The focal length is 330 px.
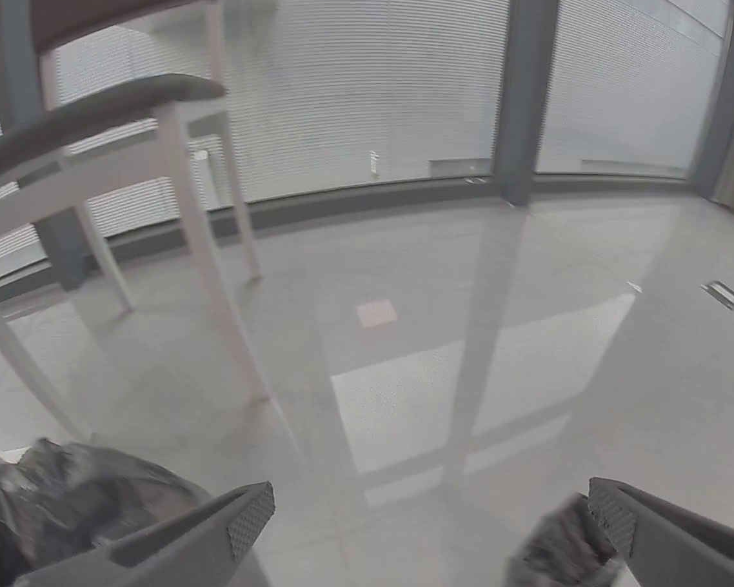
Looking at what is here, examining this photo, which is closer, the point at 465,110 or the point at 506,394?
the point at 506,394

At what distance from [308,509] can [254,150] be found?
96.5cm

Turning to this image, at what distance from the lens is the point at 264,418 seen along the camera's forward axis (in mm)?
487

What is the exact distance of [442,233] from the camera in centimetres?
94.8

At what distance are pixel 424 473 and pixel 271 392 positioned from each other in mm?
275

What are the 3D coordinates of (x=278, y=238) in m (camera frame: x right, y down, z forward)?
(-0.260, -0.160, 0.984)

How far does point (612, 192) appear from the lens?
1265 mm

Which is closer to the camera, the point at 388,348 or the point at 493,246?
the point at 388,348

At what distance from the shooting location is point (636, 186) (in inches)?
50.01

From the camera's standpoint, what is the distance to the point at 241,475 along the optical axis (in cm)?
41.2

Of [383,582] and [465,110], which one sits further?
[465,110]

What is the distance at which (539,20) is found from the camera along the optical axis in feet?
2.482

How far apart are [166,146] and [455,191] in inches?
38.87

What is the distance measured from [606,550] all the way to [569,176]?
143.8 cm

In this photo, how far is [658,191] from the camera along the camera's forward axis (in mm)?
1318

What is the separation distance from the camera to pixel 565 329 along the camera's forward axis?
585mm

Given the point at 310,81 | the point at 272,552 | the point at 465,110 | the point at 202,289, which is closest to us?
the point at 272,552

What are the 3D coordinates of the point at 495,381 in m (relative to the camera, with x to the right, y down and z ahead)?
(0.207, 0.143, 0.504)

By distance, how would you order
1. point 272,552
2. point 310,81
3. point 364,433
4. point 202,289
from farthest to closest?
point 310,81 → point 202,289 → point 364,433 → point 272,552

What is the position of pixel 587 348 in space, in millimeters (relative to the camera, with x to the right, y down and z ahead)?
(411, 100, 535)

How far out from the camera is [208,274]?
389 mm

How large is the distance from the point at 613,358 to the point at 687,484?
0.864 feet

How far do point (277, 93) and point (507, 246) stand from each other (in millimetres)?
796
